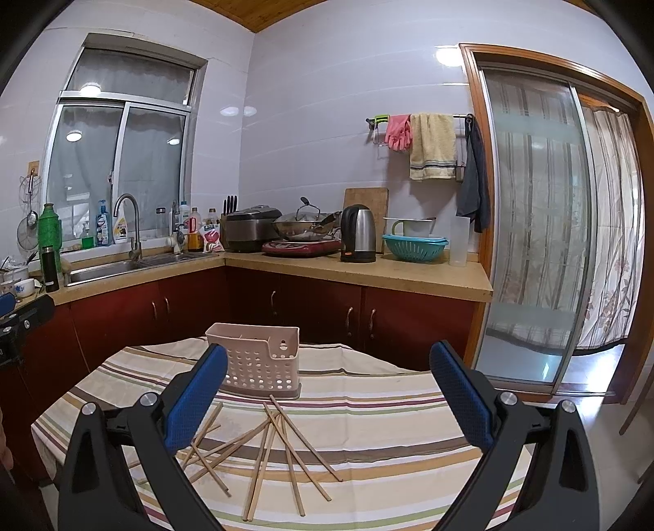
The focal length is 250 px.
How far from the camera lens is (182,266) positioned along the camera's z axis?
96.8cm

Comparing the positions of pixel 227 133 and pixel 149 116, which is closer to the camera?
pixel 149 116

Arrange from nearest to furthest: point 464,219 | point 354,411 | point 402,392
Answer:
point 354,411, point 402,392, point 464,219

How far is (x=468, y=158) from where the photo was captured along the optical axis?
0.955 metres

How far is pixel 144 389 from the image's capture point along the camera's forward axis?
16.97 inches

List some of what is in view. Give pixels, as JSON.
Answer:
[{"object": "sliding glass door", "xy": [531, 225]}]

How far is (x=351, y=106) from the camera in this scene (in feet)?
4.208

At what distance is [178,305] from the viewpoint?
37.77 inches

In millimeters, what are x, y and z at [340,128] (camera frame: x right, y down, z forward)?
(78, -904, 1350)

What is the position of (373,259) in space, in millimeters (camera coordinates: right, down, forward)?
(192, -67, 1040)

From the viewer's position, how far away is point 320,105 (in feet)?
4.531

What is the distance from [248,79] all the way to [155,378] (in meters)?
2.347

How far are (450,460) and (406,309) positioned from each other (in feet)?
1.692

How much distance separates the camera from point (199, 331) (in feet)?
3.508

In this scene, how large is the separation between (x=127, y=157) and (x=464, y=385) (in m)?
1.960

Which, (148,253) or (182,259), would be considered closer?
(182,259)

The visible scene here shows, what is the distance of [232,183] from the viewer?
5.926ft

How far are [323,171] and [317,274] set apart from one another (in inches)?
33.74
